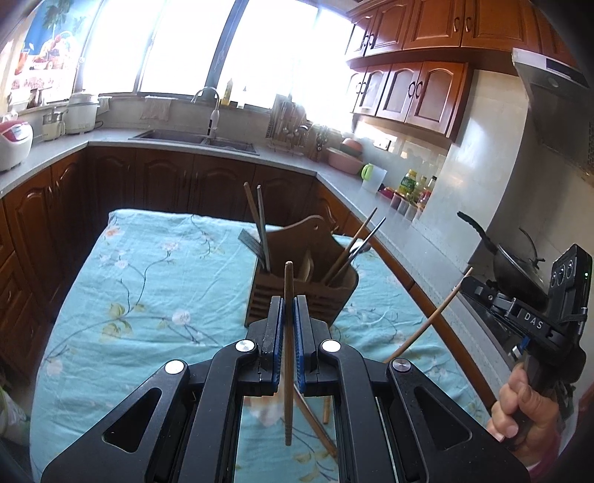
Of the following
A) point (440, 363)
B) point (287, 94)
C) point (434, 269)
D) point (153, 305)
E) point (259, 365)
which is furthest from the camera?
point (287, 94)

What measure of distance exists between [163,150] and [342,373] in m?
1.296

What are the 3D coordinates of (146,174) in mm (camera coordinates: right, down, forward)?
(-779, -390, 1071)

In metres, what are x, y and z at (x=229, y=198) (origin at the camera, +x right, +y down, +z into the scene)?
(-0.323, -0.263, 1.282)

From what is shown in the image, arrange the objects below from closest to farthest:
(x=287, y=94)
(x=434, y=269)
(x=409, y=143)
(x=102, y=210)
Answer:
(x=434, y=269) → (x=102, y=210) → (x=409, y=143) → (x=287, y=94)

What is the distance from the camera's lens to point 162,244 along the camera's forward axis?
0.450m

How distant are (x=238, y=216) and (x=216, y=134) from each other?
67.8 cm

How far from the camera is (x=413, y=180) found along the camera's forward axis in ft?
3.851

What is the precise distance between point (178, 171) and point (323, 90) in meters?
1.414

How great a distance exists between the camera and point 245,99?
149.2 cm

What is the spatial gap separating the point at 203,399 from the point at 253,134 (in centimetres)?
175.5

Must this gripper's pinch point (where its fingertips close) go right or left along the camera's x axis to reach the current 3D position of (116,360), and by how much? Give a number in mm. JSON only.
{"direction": "left", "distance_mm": 227}

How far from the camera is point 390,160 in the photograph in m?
1.433

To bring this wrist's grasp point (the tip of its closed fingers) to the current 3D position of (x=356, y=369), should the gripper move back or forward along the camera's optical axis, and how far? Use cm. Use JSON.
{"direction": "back", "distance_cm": 6.9}

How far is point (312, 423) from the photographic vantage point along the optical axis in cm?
23.1

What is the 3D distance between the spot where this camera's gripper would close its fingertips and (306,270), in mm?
185

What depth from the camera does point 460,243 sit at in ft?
2.341

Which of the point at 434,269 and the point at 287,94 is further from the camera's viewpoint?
the point at 287,94

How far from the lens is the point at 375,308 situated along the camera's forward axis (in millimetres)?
474

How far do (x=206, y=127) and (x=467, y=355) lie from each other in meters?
1.864

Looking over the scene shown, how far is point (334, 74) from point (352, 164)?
0.889 meters

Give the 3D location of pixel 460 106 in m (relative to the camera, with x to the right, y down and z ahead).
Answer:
(0.750, -0.590, 0.631)

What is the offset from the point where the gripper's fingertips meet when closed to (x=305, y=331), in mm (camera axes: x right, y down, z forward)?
(8, -1, -47)

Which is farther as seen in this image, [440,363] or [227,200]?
[227,200]

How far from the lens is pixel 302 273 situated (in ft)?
1.052

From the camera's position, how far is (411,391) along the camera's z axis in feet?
0.158

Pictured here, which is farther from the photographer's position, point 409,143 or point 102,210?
point 409,143
